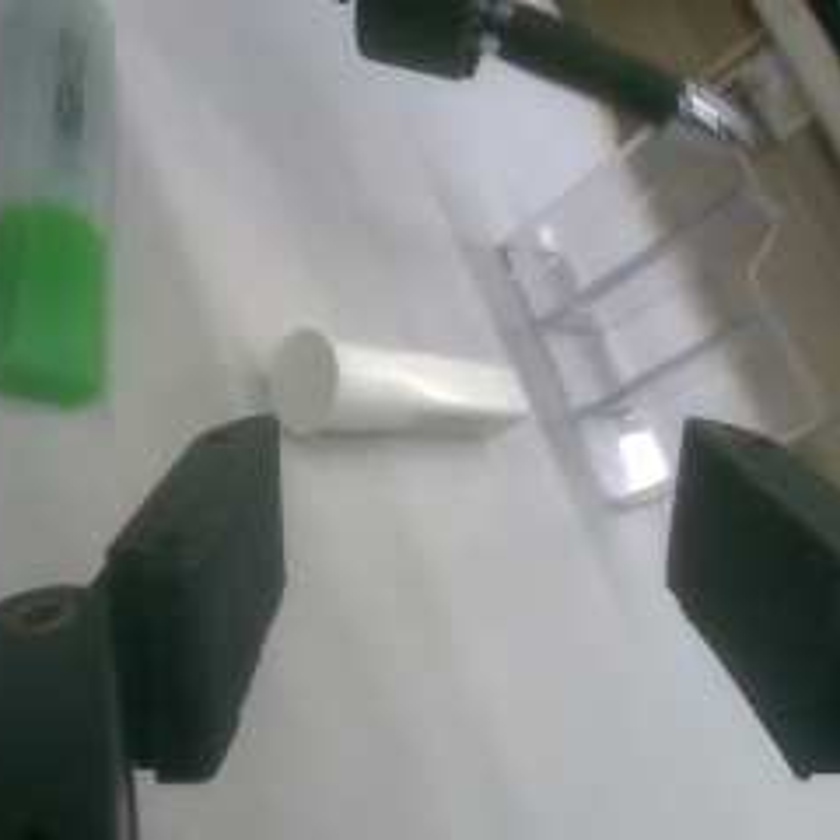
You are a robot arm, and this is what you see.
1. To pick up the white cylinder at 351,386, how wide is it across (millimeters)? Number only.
22
